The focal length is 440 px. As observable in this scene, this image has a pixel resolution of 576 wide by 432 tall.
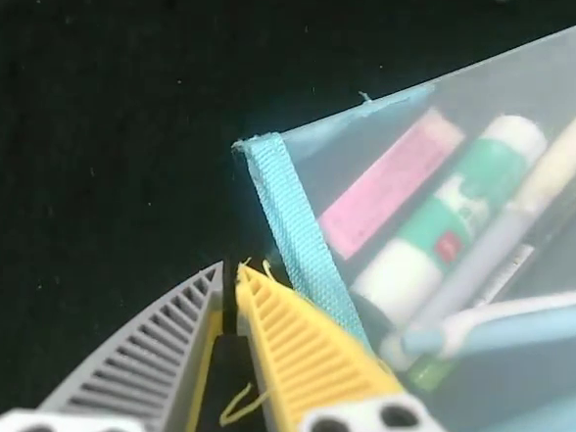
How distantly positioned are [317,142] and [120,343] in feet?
0.310

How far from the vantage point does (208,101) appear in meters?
0.174

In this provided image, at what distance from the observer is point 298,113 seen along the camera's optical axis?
17.2 cm

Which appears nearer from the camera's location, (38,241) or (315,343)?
(315,343)

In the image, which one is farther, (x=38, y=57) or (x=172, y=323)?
(x=38, y=57)

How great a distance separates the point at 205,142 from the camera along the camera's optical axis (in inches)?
6.67

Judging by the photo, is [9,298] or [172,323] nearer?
[172,323]

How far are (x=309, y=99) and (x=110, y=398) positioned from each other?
128 mm

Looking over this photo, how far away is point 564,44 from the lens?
18.3cm

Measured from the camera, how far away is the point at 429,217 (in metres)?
0.153

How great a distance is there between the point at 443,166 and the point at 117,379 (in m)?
0.124

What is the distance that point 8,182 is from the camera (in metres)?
0.164

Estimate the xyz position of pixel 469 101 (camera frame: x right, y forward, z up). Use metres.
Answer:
(0.069, 0.171, 0.043)

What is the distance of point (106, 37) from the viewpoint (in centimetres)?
17.7

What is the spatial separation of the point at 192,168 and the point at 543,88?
139mm

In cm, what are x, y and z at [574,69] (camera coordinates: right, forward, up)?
(11.4, 18.0, 5.8)

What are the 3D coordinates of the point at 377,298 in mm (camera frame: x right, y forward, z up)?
(29, 144, -26)

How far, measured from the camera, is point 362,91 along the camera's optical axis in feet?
0.575

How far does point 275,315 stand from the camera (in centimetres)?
10.8

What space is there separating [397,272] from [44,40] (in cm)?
16.2

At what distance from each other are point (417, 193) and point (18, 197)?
14.5 centimetres
